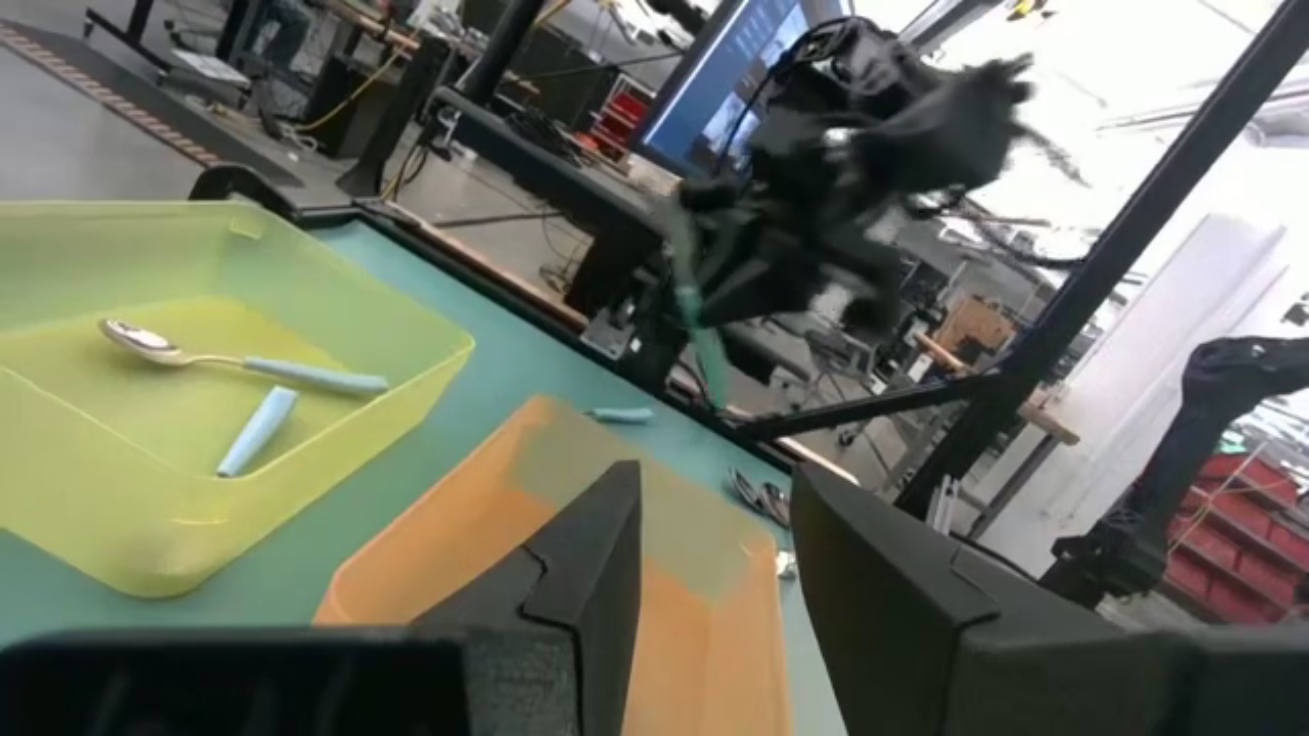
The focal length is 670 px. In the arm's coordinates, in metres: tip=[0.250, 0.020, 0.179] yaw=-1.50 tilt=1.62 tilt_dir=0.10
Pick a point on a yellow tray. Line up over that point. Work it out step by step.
Yellow tray: pixel (123, 553)
Going straight down, the gripper lands: below the picture
Offset right in the picture ≈ -0.142 m
Offset up in the picture ≈ 0.120 m
Picture right, in the arm's axes = (cos(yaw), sin(yaw)) = (cos(-1.50), sin(-1.50)) = (0.071, -0.997)
Picture up, in the arm's axes = (-sin(yaw), cos(yaw)) = (0.997, 0.071)
Move = offset right × picture right + offset up × picture up = -0.142 × (0.071, -0.997) + 0.120 × (0.997, 0.071) = (0.110, 0.150) m
New position = tip + move = (0.250, 0.020) + (0.110, 0.150) = (0.360, 0.170) m
Distance to move = √(0.110² + 0.150²) = 0.186 m
Lined up already (within 0.02 m)? 0.186 ≥ 0.02, so no
